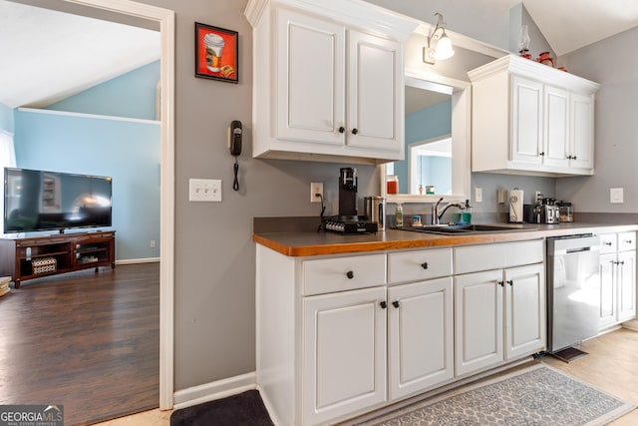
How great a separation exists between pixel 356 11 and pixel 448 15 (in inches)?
54.0

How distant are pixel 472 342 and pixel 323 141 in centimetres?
140

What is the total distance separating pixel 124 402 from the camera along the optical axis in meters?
1.65

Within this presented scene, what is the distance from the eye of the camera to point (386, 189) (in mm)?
2201

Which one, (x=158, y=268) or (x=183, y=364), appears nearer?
(x=183, y=364)

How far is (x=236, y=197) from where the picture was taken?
5.75 feet

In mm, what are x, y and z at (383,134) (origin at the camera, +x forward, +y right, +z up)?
(1766, 375, 459)

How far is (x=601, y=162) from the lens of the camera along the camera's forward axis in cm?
285

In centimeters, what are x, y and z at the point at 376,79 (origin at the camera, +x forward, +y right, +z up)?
(174, 33, 77)

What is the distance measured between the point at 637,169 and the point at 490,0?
1957mm

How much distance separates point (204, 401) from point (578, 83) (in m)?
3.80

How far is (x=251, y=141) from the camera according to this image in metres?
1.78

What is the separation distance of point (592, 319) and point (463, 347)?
4.37ft

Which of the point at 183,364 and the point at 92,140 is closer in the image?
the point at 183,364

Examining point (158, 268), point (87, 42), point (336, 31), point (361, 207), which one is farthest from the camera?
point (158, 268)

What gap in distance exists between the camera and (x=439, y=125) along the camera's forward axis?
14.1ft

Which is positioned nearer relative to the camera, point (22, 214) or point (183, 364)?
point (183, 364)

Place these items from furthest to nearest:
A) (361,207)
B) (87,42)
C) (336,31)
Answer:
(87,42), (361,207), (336,31)

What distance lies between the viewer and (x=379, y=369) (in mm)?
1436

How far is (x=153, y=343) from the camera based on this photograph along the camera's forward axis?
239cm

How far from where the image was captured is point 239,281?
5.76 ft

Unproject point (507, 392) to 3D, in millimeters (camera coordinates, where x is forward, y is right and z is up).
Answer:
(1717, 1071, -1017)

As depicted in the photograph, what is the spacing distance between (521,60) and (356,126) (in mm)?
1684
